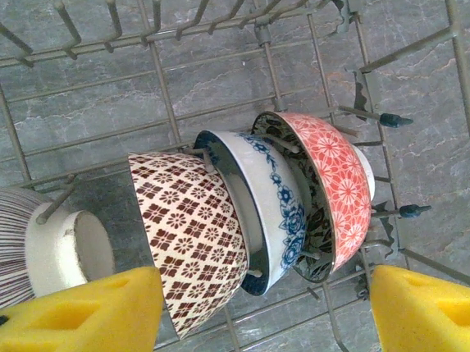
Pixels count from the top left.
Q1. For the quickest grab of the patterned bowl near (326, 159), should the gripper parked at the right or left edge of the picture be used?
A1. right

Q2. If the image were mistakenly rotated a full 360 degrees, which side of centre would the patterned bowl near (326, 159) land on, left or right?
A2. right

